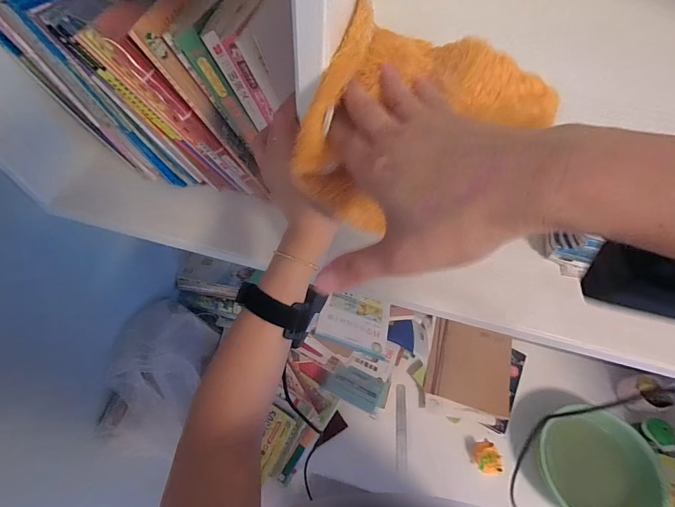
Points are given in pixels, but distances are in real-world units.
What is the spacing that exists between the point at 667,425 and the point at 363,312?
81.0 centimetres

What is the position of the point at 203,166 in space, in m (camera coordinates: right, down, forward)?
(-0.198, -0.126, 0.499)

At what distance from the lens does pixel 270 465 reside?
2.593 ft

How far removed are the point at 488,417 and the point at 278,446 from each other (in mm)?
584

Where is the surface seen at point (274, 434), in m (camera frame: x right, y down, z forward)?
(-0.155, 0.446, 0.812)

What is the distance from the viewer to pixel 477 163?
0.148 metres

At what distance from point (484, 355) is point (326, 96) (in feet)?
3.061

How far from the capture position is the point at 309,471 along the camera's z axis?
0.848m

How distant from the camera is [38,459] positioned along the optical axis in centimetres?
61.0

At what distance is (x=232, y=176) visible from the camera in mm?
495

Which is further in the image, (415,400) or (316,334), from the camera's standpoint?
(415,400)

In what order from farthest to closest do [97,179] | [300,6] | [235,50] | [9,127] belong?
[97,179] → [9,127] → [235,50] → [300,6]

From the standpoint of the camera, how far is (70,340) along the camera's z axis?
61.9 centimetres

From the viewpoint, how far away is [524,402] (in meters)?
0.954

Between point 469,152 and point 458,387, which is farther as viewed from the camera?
point 458,387

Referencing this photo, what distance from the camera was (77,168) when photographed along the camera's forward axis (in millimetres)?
535

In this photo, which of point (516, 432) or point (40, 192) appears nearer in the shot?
point (40, 192)

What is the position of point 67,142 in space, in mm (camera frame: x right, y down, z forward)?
(-419, -171, 515)

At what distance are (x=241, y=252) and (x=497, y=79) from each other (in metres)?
0.371

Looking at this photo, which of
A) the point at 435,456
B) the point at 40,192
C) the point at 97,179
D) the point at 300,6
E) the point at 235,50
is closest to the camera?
the point at 300,6

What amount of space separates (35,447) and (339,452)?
2.165 ft

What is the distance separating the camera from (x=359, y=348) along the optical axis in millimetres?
802

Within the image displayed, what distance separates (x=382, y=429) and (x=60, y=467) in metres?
0.741
